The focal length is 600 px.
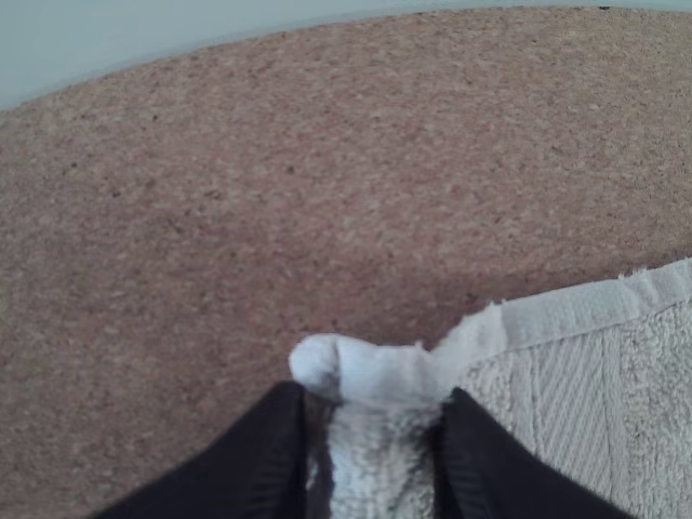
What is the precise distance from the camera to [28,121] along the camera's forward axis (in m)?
0.105

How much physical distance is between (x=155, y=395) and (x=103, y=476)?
0.068 feet

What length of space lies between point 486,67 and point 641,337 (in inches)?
2.65

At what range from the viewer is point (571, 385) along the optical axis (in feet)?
0.362

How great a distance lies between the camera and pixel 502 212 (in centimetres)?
11.6

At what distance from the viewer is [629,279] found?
11.7cm

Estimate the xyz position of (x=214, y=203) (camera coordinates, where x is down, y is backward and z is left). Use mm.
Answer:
(-12, -108, 30)

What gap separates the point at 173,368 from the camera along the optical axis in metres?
0.103

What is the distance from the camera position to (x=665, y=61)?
0.131 meters

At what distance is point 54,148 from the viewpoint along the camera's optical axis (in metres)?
0.105

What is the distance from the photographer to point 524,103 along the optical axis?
0.397 feet

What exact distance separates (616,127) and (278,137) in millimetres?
76

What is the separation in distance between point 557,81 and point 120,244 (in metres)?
0.099

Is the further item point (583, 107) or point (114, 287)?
point (583, 107)

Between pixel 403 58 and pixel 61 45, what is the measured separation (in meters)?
0.079

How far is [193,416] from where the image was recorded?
0.102 m

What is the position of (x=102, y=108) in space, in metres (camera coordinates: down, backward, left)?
(-0.033, -0.108, 0.056)

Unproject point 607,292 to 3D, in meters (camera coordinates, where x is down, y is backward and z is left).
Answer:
(0.005, -0.116, -0.049)
